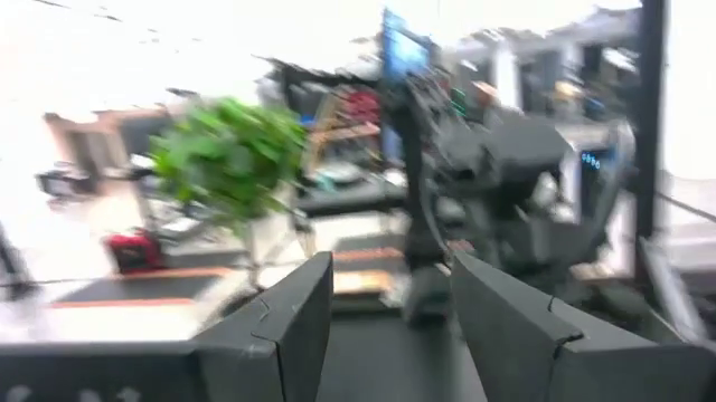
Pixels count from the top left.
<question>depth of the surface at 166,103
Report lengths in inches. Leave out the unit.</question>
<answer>157.7</answer>
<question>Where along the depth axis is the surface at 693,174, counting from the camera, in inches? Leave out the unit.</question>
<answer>131.2</answer>
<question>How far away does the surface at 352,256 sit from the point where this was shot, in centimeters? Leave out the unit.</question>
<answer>97.1</answer>
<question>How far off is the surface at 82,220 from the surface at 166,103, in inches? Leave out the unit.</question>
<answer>72.2</answer>
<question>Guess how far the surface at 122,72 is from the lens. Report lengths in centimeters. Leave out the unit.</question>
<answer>390.7</answer>
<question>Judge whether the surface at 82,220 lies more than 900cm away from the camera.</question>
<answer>no</answer>
